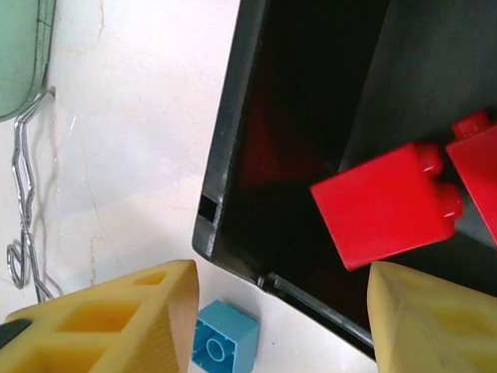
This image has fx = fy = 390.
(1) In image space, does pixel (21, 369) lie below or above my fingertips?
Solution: below
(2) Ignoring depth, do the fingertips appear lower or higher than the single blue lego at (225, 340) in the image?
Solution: higher
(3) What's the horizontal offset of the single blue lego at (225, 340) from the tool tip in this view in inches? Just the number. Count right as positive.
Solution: -1.2
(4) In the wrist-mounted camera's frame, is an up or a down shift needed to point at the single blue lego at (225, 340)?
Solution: down
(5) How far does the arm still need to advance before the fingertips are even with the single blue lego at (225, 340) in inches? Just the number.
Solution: 2.8
